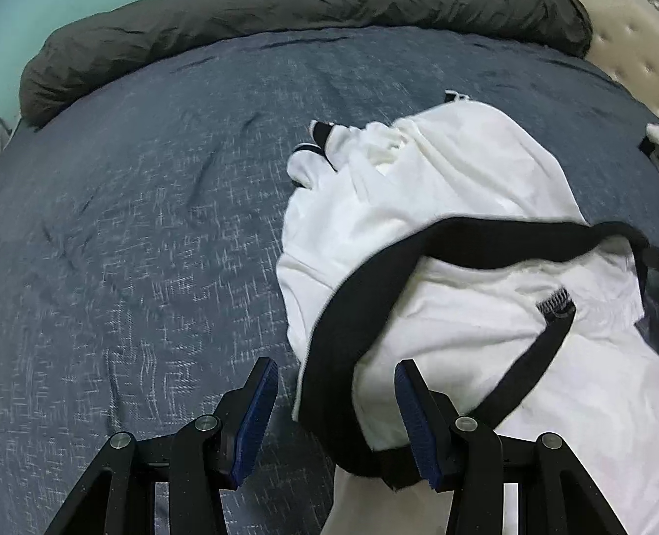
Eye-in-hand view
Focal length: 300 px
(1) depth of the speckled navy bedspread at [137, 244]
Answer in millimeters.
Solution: Somewhere near 226 millimetres.
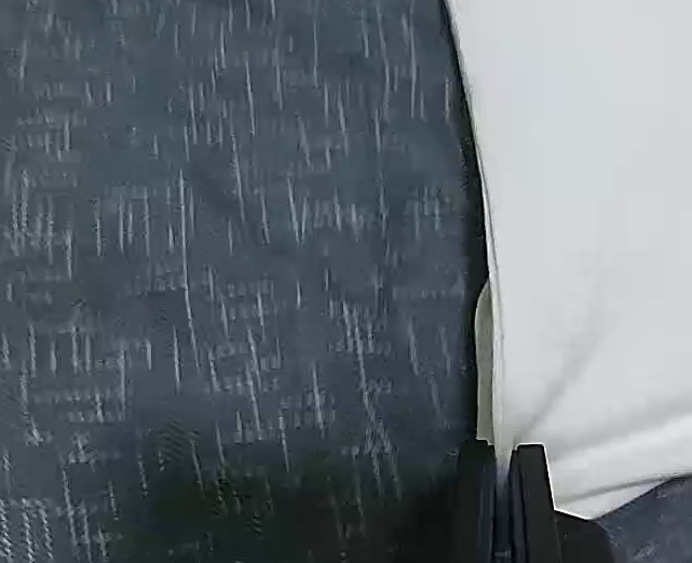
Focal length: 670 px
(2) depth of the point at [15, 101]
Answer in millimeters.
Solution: Somewhere near 182 millimetres.
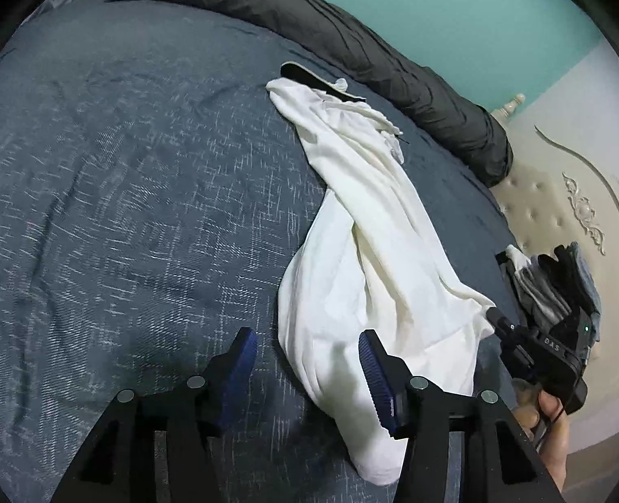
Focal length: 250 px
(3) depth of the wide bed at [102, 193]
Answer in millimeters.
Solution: Somewhere near 124 millimetres.
